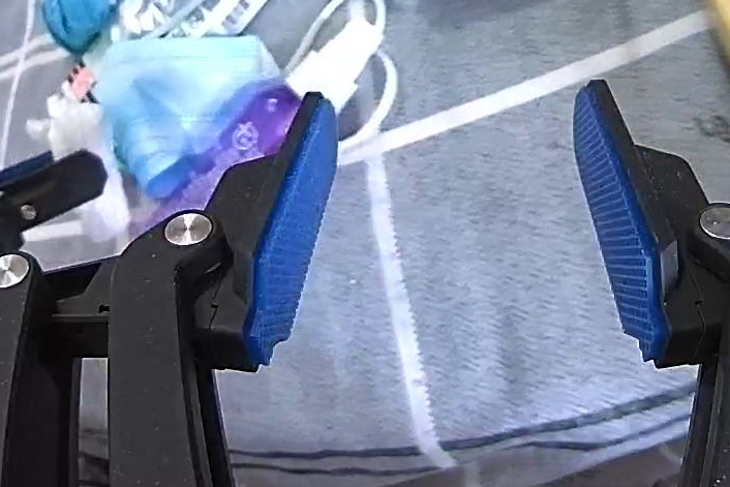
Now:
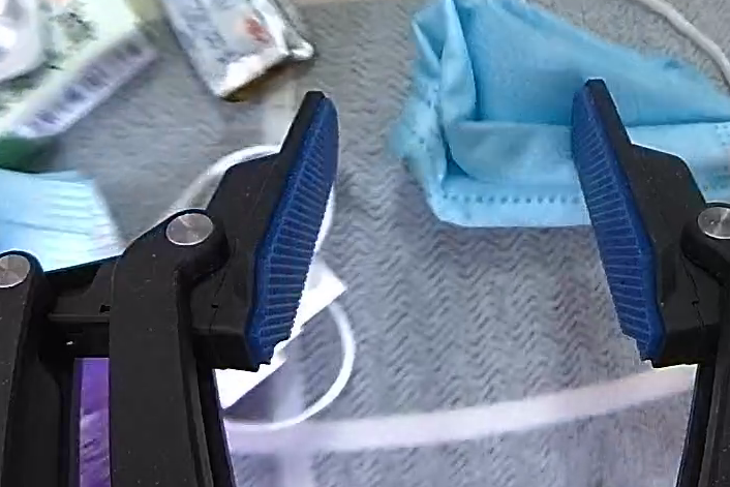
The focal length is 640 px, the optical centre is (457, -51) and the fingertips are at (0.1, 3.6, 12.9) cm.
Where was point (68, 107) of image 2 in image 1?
[241, 10]
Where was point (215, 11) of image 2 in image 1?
out of view
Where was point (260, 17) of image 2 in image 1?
out of view
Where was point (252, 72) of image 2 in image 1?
out of view
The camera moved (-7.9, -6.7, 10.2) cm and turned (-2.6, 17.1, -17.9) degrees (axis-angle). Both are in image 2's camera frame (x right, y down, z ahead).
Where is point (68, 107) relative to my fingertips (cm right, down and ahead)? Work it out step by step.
Same point in image 1: (241, 10)
Lens distortion: too large to triangulate
Depth by eye ≈ 13.5 cm
Right of the camera ≈ -9.7 cm
Down from the camera ≈ 3.9 cm
Offset = (right, down, depth) − fingertips = (-9.7, 3.9, 13.5) − (0.1, 3.6, 12.9) = (-9.8, 0.3, 0.6) cm
Would closing now pinch that exact spot? no
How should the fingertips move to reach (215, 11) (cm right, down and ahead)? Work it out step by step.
Same point in image 1: out of view, so can't triangulate
Depth by eye ≈ 15.0 cm
Right of the camera ≈ -6.0 cm
Down from the camera ≈ 1.5 cm
Offset = (right, down, depth) − fingertips = (-6.0, 1.5, 15.0) − (0.1, 3.6, 12.9) = (-6.1, -2.1, 2.1) cm
Would closing now pinch that exact spot? no
